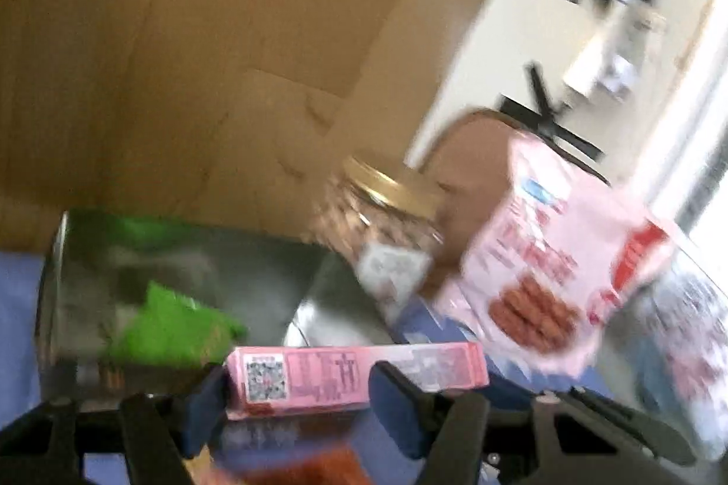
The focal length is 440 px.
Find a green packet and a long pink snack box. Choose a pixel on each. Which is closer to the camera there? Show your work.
Green packet: at (165, 339), depth ~ 19.8 cm
Long pink snack box: at (272, 379), depth ~ 13.8 cm
Comparison: 13.8 < 19.8
Closer to the camera: long pink snack box
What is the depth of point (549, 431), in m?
0.08
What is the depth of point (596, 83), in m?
0.35
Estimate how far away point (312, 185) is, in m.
0.40
